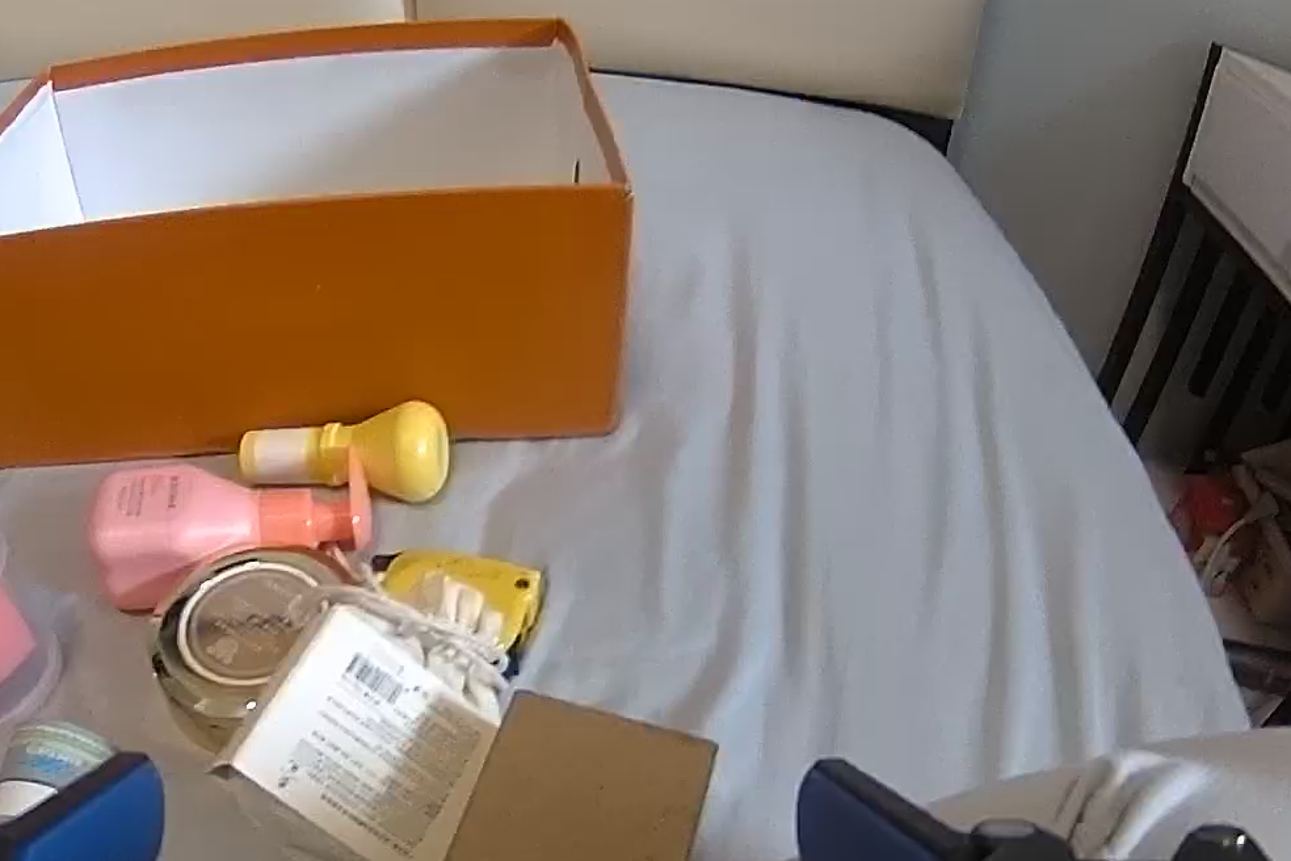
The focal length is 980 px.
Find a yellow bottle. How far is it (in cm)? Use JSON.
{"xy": [400, 449], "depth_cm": 38.3}
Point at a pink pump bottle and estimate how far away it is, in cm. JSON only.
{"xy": [159, 520], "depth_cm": 35.0}
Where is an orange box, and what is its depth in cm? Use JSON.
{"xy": [188, 248], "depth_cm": 33.6}
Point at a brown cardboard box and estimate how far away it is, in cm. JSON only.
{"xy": [581, 817], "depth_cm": 26.0}
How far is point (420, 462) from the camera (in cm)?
38.5
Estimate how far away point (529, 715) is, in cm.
28.1
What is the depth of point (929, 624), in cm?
35.3
